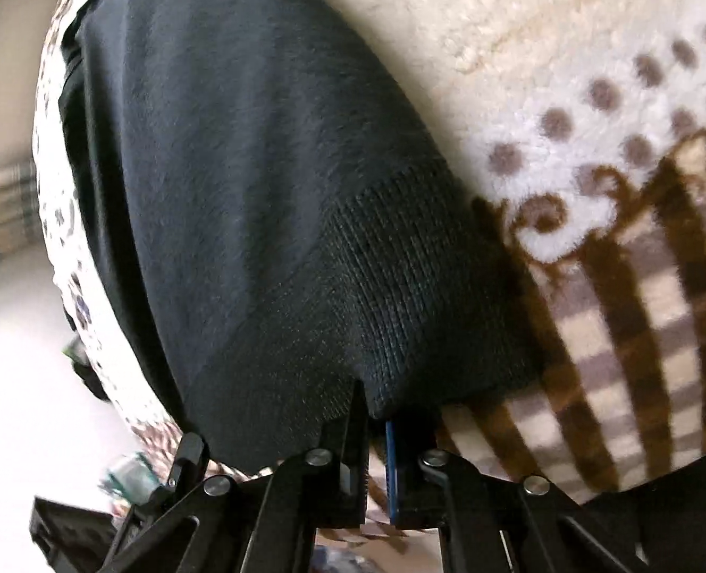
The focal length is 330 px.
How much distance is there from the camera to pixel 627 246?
0.070 meters

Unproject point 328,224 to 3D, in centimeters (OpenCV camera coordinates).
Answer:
(-0.8, -2.0, 10.8)

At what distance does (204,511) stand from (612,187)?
13.5 centimetres

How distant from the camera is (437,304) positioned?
98 mm

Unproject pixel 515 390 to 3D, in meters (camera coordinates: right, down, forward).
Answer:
(0.057, 0.036, 0.101)

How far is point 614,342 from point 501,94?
85 mm

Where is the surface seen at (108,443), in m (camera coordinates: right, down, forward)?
(-1.378, 0.834, 1.276)

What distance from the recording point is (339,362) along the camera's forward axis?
0.394 feet

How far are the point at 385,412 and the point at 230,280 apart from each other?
0.086 m

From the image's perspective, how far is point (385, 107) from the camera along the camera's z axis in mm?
94

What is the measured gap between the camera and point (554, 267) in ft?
0.282

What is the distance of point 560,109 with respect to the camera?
71mm

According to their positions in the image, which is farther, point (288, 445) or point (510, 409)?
point (288, 445)

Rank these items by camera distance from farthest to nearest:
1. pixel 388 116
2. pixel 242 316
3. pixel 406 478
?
pixel 242 316 → pixel 388 116 → pixel 406 478

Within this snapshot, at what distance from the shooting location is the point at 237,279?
13.7 centimetres

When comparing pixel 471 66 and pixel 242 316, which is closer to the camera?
pixel 471 66

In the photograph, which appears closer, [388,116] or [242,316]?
[388,116]

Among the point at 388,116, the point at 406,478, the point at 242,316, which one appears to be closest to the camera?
the point at 406,478

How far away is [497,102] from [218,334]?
152 mm

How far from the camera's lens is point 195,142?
0.459ft

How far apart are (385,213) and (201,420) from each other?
17.3 centimetres

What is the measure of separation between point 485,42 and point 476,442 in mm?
146

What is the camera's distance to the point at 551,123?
2.92 inches
